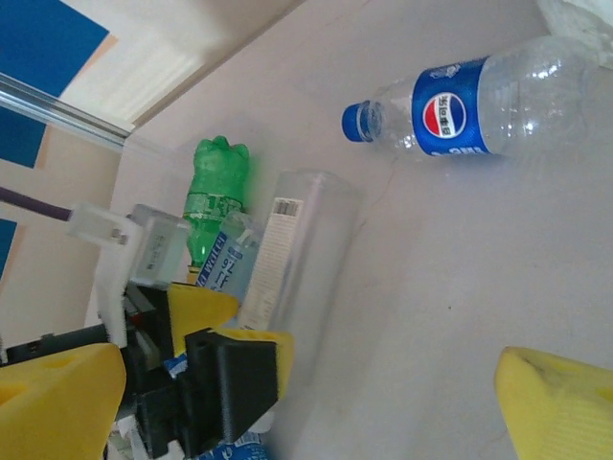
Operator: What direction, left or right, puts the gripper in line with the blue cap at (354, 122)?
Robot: Right for the blue cap at (354, 122).
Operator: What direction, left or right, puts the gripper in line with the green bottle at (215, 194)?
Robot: Left for the green bottle at (215, 194).
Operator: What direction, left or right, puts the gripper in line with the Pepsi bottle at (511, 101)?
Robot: Right for the Pepsi bottle at (511, 101).
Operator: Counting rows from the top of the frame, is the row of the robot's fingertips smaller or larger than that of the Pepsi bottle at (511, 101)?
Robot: The row number is larger for the robot's fingertips.
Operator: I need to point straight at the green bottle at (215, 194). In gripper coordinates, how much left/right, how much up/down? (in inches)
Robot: Go 3.8 inches left and 2.7 inches down.
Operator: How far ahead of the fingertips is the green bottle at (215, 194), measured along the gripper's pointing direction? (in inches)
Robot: 11.6 inches forward.
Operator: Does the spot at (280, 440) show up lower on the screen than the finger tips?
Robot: Yes.
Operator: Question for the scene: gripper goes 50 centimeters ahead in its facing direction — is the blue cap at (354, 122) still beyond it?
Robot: no
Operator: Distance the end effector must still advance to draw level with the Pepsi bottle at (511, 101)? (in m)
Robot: Close to 0.141 meters.
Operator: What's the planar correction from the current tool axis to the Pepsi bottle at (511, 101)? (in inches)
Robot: Move the gripper 4.2 inches right and 1.7 inches up.
